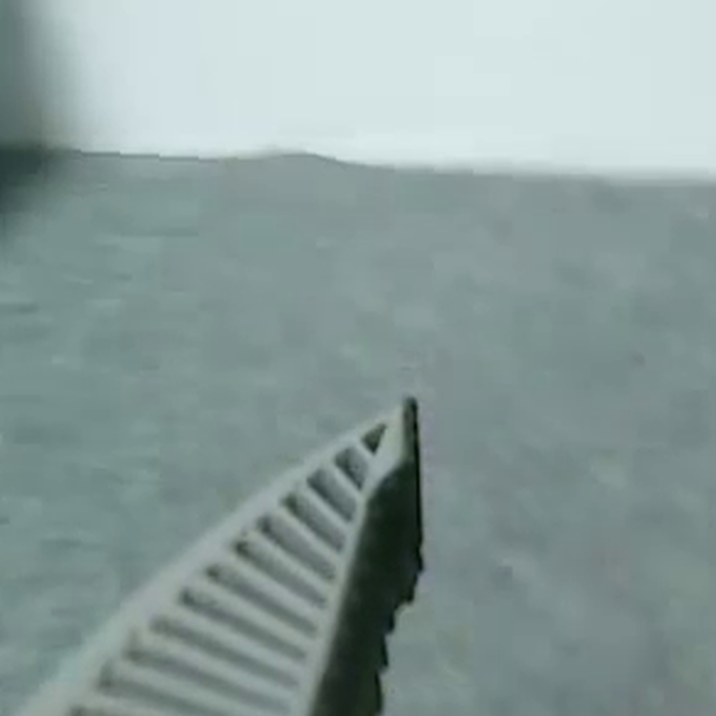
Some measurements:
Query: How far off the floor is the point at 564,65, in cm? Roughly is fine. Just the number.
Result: 6
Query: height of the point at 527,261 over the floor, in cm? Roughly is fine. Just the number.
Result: 0
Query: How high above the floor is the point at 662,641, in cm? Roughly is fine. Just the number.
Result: 0
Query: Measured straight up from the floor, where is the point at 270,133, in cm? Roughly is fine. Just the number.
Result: 2
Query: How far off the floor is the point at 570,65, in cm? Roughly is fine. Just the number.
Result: 6
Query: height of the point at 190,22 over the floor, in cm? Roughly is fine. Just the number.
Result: 7
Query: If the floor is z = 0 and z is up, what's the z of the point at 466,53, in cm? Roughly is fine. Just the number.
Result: 6
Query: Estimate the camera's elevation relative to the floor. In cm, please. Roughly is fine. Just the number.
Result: 28
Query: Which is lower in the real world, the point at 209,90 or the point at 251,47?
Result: point at 209,90
